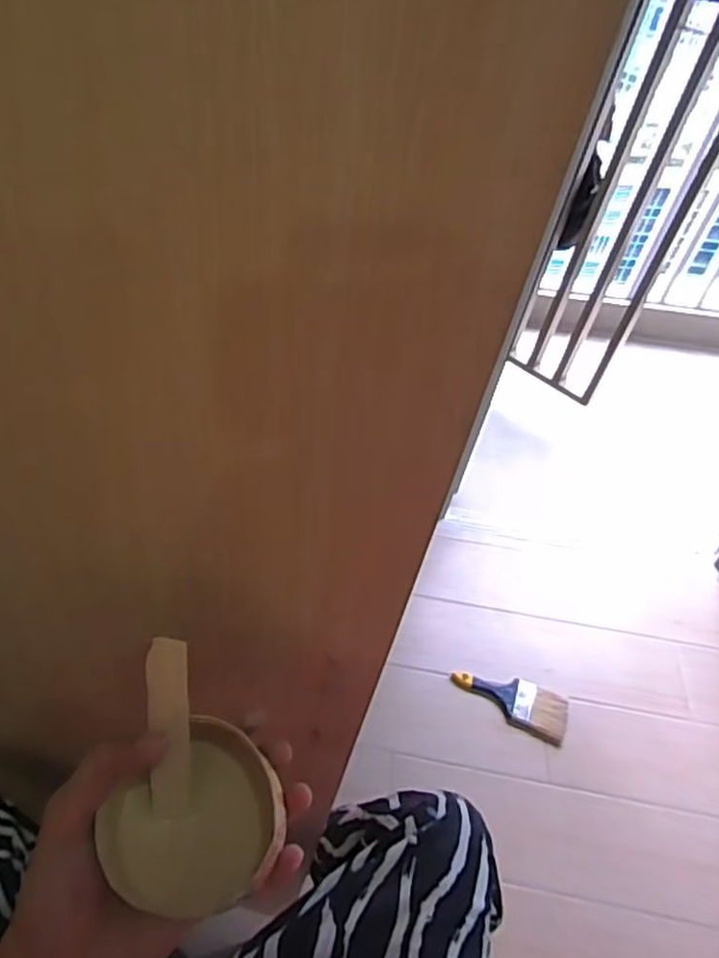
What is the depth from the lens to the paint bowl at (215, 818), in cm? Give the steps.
Opposite edges: (121, 899), (268, 760)
Real size across the view ≈ 10.2 cm
Apparent size = √((268 - 121)² + (899 - 760)²) = 202 px
Focal length ≈ 650 px
Distance from the camera = focal length × real size / apparent size = 650 × 10.2 / 202 = 32.8 cm
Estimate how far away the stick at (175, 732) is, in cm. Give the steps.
Opposite edges: (166, 637), (171, 814)
Real size across the view ≈ 8.8 cm
Apparent size = √((171 - 166)² + (814 - 637)²) = 177 px
Distance from the camera = focal length × real size / apparent size = 650 × 8.8 / 177 = 32.3 cm
